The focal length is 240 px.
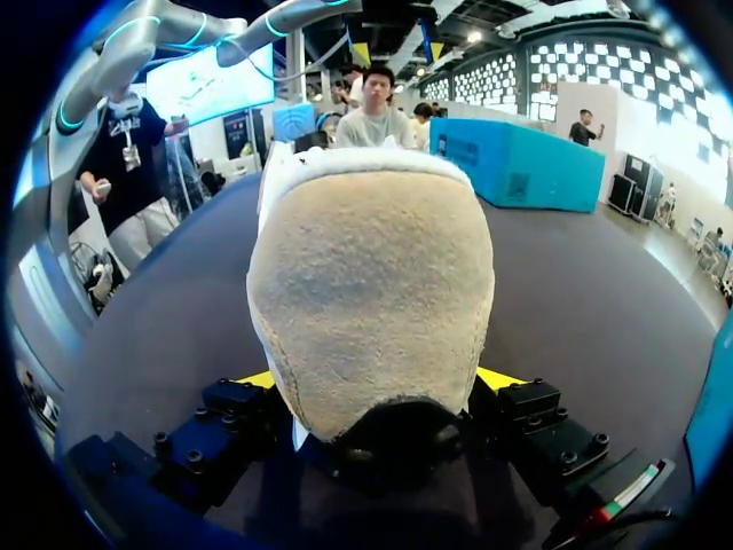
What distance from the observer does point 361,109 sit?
1.258 meters

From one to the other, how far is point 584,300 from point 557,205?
0.920 ft

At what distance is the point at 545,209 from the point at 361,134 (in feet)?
4.283

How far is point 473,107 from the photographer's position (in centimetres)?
426.4

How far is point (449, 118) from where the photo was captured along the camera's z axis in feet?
1.419

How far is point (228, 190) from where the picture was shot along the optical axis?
0.573 m

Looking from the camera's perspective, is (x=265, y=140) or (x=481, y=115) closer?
(x=265, y=140)

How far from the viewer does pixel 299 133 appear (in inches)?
97.95

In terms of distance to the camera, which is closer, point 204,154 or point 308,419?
point 308,419

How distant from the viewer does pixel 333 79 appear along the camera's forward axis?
3874mm

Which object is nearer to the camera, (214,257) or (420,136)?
(214,257)

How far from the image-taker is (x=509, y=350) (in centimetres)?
14.1

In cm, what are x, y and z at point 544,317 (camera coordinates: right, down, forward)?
(12.9, 2.9, 16.0)

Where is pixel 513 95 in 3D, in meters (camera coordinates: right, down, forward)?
(3.198, -4.548, 3.910)

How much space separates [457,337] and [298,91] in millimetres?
5932

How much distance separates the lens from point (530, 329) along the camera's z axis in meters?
0.153

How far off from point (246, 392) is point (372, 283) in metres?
0.063

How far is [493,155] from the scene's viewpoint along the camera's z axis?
31.9 cm

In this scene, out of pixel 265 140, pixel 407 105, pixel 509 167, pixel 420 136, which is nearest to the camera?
pixel 509 167

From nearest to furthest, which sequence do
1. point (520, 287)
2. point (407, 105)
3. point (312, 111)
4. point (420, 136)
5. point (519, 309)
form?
1. point (519, 309)
2. point (520, 287)
3. point (420, 136)
4. point (312, 111)
5. point (407, 105)

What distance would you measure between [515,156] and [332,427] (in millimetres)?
394

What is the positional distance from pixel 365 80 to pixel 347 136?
40.5 centimetres

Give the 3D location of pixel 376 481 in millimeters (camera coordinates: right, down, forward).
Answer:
(-2, 66, 59)
